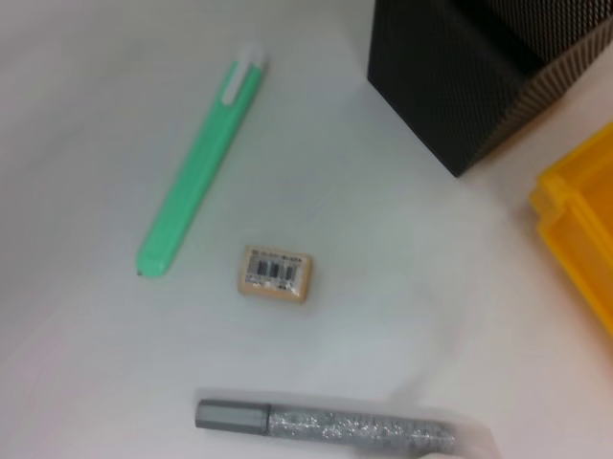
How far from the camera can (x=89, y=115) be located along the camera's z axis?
304 millimetres

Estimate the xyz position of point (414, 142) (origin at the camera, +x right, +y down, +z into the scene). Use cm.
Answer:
(5.1, -4.5, 29.1)

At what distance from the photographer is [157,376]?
0.273m

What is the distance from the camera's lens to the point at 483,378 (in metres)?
0.265

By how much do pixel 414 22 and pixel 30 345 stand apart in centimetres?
22.7

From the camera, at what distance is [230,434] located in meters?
0.265

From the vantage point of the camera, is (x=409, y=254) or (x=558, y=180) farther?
(x=409, y=254)

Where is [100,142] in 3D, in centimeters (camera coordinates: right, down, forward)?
(-10.9, -4.5, 30.0)

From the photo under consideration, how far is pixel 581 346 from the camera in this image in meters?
0.266

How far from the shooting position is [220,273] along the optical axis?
0.926 ft

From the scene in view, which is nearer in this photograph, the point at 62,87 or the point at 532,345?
the point at 532,345

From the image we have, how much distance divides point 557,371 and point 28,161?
0.278m

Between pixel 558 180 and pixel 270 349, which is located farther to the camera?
pixel 270 349

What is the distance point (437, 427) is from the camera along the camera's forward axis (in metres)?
0.252

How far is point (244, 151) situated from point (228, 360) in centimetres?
10.4

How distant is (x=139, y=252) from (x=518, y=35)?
211 millimetres

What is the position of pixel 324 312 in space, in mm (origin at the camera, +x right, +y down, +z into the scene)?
(5, 39, 275)

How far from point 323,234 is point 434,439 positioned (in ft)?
0.343

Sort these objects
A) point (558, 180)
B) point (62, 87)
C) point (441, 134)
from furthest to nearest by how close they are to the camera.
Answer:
point (62, 87)
point (441, 134)
point (558, 180)

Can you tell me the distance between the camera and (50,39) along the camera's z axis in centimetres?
31.5

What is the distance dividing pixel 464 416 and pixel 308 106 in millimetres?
167

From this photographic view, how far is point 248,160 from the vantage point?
294 mm

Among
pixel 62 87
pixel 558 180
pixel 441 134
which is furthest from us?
pixel 62 87
